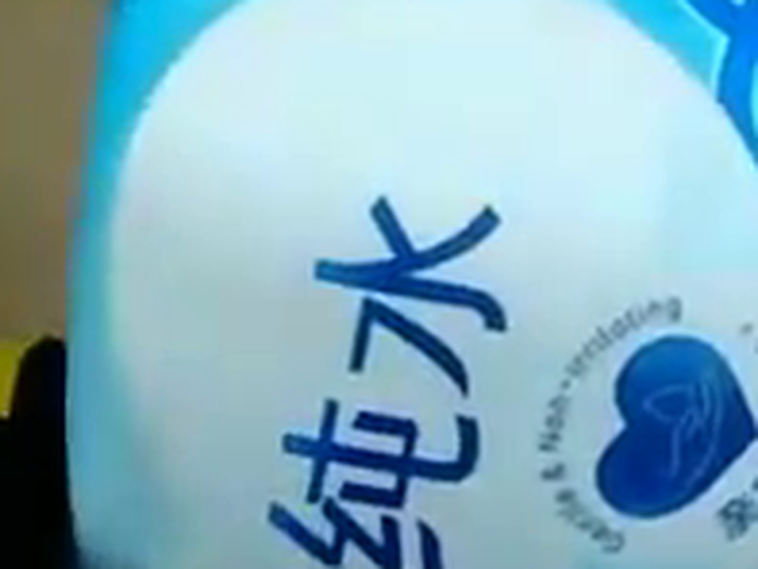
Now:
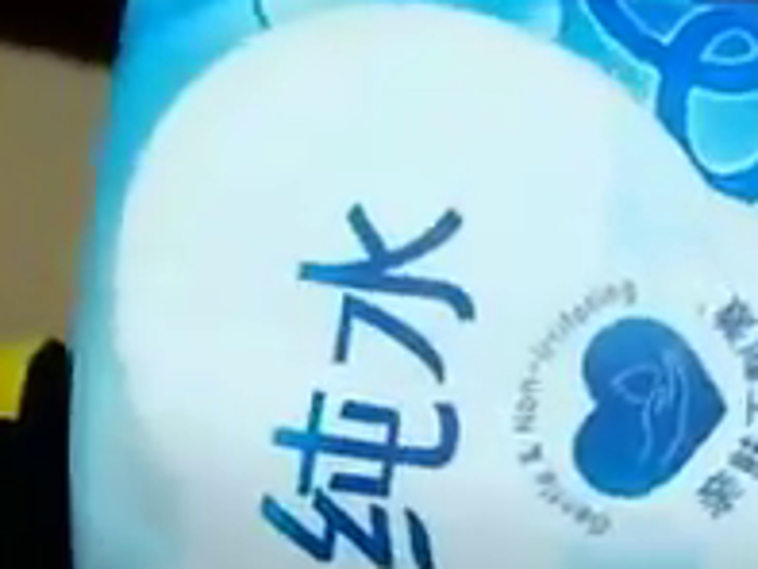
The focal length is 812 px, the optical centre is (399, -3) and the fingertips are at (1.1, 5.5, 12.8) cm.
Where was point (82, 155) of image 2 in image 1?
[84, 86]
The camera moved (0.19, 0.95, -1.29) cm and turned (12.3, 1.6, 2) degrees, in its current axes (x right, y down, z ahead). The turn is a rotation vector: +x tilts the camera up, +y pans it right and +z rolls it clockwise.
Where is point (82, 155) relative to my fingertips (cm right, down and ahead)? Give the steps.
Match in image 1: (84, 86)
Lens distortion: too large to triangulate
Depth by eye ≈ 13.5 cm
Right of the camera ≈ -5.7 cm
Down from the camera ≈ 2.8 cm
Offset = (right, down, depth) − fingertips = (-5.7, 2.8, 13.5) − (1.1, 5.5, 12.8) = (-6.8, -2.7, 0.7) cm
Would the fingertips close on that exact spot? no
